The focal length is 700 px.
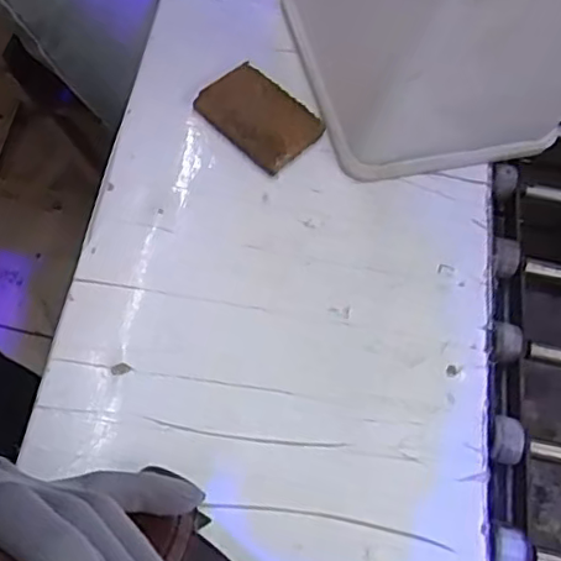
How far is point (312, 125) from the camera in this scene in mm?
430

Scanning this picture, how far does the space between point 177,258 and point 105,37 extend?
12.35 inches

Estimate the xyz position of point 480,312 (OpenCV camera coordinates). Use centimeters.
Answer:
(11.1, 1.6, 41.3)

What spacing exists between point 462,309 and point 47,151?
1025 mm

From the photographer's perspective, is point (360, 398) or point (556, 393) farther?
point (556, 393)

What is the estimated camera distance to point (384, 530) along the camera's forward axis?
36.0cm

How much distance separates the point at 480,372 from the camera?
402mm

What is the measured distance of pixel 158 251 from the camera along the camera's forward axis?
1.279 feet

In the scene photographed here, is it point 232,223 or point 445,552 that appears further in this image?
point 232,223

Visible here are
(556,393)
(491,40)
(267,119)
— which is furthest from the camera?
(556,393)

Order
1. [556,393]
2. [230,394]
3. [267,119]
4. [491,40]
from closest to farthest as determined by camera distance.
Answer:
[491,40]
[230,394]
[267,119]
[556,393]

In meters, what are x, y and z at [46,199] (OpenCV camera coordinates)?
(-0.430, -0.148, 1.229)

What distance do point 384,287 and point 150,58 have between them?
8.20 inches

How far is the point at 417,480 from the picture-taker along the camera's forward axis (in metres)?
0.372

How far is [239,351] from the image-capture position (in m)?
0.380

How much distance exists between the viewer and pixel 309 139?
1.405 feet

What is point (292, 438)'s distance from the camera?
1.209ft

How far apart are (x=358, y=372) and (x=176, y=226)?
129 mm

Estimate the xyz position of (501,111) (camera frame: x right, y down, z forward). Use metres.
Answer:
(0.124, -0.097, 0.406)

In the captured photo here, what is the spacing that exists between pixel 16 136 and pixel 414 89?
1090mm

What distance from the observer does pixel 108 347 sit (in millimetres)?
364

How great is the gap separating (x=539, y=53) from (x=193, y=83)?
19.9 cm

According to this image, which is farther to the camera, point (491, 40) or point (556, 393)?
point (556, 393)
